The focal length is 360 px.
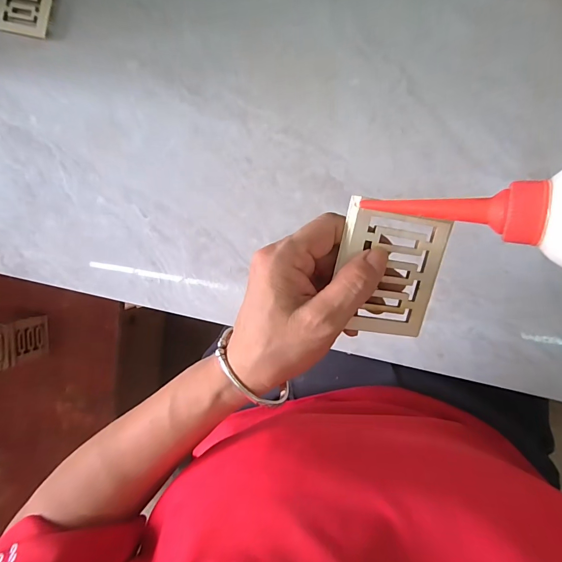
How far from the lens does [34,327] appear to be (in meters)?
0.602

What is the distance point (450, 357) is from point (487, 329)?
1.64 inches

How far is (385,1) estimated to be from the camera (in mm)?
318

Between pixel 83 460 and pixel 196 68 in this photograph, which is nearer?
pixel 83 460

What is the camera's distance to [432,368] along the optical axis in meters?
0.344

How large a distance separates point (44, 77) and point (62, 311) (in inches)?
16.02

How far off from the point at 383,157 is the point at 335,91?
0.248 feet

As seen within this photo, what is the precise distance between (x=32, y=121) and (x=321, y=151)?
0.298 metres

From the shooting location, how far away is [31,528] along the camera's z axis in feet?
0.749

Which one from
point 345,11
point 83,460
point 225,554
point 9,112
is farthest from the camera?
point 9,112

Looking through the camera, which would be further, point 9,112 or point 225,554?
point 9,112

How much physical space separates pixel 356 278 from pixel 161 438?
0.511ft

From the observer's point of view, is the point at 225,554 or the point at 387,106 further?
the point at 387,106

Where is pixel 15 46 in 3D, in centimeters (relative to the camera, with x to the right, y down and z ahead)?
(-27.0, -23.9, 35.5)

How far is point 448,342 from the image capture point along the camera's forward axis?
0.342 m

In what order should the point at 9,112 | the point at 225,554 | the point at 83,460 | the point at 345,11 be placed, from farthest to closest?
the point at 9,112 → the point at 345,11 → the point at 83,460 → the point at 225,554

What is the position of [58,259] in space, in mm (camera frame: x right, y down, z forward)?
(-233, -23, 375)

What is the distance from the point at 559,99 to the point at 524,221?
241mm

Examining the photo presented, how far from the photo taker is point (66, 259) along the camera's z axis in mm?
375

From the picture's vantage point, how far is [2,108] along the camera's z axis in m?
0.364

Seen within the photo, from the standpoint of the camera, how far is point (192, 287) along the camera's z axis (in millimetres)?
365

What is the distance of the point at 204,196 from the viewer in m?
0.354

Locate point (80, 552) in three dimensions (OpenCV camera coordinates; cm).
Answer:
(-11.7, 15.8, 21.4)
